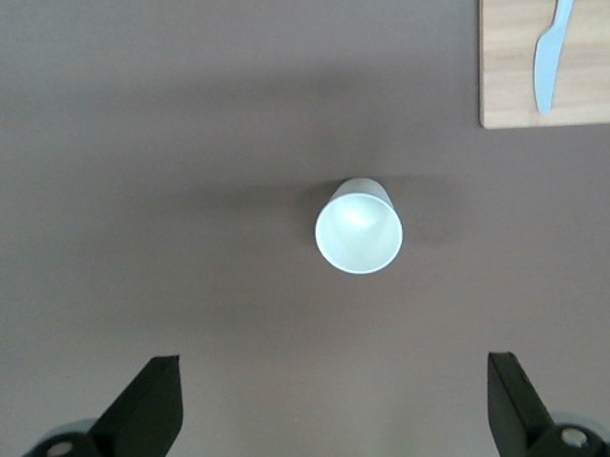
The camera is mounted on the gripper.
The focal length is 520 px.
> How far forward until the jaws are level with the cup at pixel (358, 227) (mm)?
About 348 millimetres along the axis.
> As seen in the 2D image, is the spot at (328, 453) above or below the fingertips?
The spot at (328, 453) appears below the fingertips in the 2D image.
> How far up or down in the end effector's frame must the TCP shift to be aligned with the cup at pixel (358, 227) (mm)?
Shift 35 millimetres down.
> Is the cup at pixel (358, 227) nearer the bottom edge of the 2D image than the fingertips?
Nope.
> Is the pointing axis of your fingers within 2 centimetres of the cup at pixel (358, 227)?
nope
